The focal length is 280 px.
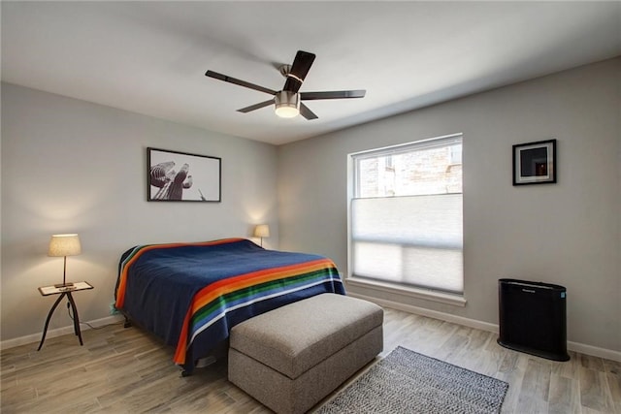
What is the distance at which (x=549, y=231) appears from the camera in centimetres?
259

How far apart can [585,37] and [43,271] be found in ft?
16.7

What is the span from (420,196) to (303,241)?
6.88ft

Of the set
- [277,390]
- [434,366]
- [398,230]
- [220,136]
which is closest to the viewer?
[277,390]

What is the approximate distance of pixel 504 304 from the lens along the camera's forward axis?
2.60 m

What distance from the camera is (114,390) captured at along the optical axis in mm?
1997

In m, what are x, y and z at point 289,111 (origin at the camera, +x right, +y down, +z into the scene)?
(-0.16, -0.76, 2.23)

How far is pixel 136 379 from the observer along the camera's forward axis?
212 cm

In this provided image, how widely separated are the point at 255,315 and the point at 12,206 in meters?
2.59

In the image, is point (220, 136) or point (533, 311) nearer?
point (533, 311)

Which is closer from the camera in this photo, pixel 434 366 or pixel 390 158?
pixel 434 366

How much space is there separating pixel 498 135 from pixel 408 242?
1.54 meters

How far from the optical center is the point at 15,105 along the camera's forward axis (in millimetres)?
2723

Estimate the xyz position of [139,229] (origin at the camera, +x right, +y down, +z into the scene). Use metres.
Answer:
(-2.12, 0.28, 3.51)

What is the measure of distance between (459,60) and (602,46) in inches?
39.3

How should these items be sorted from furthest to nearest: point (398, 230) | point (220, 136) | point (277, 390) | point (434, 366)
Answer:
point (220, 136)
point (398, 230)
point (434, 366)
point (277, 390)

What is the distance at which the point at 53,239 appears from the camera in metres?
2.64

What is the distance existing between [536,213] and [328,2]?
257cm

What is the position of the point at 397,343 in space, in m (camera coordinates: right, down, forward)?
(0.82, 1.29, 2.67)

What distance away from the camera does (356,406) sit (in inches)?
70.7

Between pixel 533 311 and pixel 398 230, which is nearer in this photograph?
pixel 533 311

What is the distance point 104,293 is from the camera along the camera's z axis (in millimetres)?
3211

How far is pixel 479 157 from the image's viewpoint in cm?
301
